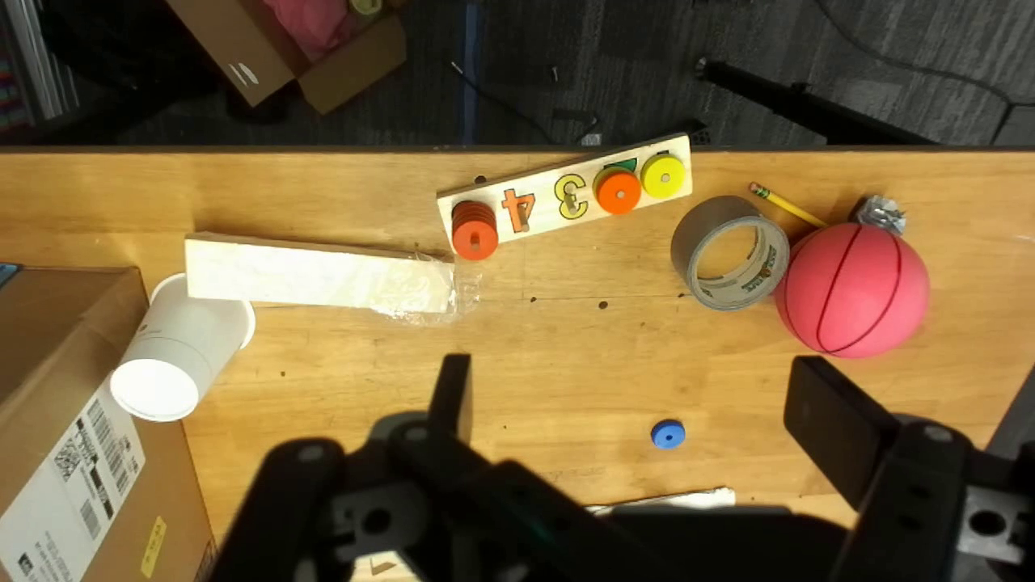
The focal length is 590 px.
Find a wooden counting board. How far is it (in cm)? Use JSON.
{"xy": [545, 202], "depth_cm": 50.7}
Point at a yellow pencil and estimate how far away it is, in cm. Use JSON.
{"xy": [787, 205], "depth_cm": 53.9}
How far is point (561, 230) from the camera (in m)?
0.535
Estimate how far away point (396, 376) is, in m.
0.599
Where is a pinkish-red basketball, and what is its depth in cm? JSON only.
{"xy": [852, 291], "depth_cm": 48.9}
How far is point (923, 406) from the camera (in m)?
0.697
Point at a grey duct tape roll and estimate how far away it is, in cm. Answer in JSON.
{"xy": [728, 250], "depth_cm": 56.2}
